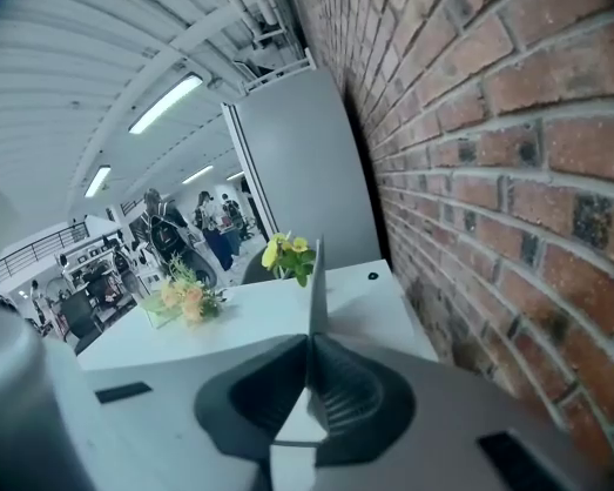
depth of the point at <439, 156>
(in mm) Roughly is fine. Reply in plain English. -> The point at <439, 156> has a depth from the camera of 269 millimeters.
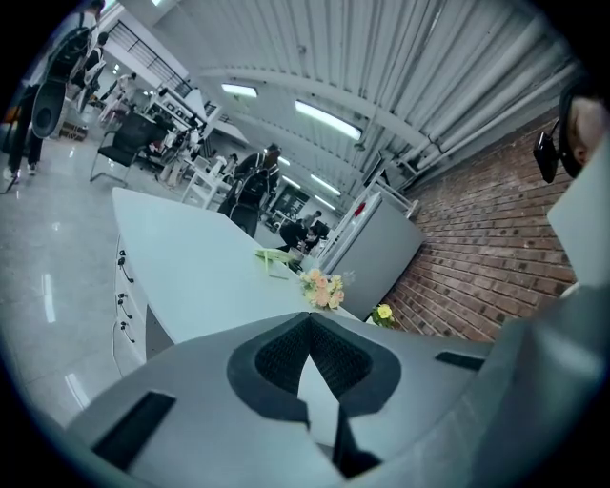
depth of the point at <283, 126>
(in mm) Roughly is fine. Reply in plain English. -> The point at <283, 126> has a depth from the camera of 3261 millimeters.
